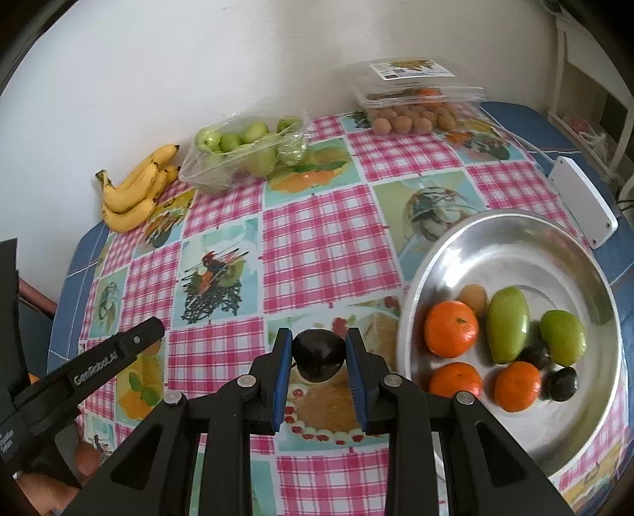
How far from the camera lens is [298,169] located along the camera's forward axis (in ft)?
0.957

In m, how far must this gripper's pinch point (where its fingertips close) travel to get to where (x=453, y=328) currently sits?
0.088

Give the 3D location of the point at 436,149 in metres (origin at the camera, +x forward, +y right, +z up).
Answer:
(0.249, 0.152, 0.155)

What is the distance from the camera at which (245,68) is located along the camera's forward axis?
0.880 feet

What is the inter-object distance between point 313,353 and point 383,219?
158 mm

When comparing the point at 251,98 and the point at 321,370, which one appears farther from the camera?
the point at 251,98

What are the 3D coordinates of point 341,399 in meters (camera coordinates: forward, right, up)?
(0.164, 0.020, -0.095)

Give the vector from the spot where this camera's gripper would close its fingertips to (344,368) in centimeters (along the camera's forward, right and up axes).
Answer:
(4.4, 2.1, -3.6)

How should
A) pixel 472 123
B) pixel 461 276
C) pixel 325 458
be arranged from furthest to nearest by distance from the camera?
pixel 472 123, pixel 461 276, pixel 325 458

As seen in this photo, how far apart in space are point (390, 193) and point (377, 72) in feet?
0.600

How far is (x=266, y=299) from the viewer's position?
0.218 meters

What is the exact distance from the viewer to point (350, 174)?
0.852 ft

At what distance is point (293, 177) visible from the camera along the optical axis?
11.18 inches

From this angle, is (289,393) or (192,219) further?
(192,219)

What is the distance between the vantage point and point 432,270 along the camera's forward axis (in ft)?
0.528

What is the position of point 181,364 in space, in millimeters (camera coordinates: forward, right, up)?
(210, -138, -95)

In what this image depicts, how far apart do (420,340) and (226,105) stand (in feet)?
1.407

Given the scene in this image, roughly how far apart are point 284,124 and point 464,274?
11.88 inches

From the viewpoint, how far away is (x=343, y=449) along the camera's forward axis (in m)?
0.145

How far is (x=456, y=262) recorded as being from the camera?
17.3 cm

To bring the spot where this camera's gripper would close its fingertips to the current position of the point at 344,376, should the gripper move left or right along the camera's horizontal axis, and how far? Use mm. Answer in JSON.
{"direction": "right", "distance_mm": 21}

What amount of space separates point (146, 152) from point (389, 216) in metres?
0.462

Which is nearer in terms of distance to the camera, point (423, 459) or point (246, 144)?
point (423, 459)

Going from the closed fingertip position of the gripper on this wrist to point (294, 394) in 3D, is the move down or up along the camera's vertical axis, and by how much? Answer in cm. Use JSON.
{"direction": "down", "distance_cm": 5.9}

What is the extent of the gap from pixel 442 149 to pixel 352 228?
0.169m

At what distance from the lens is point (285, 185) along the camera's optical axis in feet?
0.917

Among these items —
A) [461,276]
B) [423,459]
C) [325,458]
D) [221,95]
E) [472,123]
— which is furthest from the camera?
[221,95]
